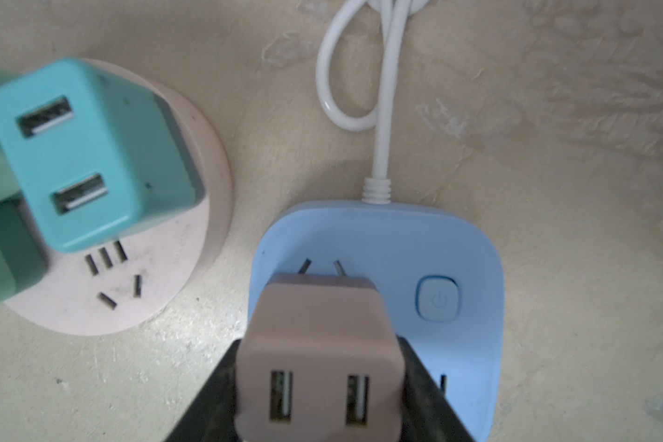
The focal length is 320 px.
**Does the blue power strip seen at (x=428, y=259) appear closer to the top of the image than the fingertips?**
Yes.

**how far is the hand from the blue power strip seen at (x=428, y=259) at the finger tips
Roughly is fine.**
It measures 54 mm.

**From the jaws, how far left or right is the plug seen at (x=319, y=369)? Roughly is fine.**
Estimate: 1 mm to the right.

